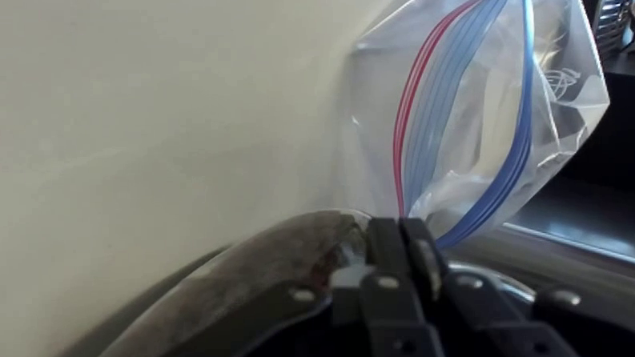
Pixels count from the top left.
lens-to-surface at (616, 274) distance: 42.9 cm
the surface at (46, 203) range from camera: 19.7 cm
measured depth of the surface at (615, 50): 85.1 cm
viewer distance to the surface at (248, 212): 29.2 cm
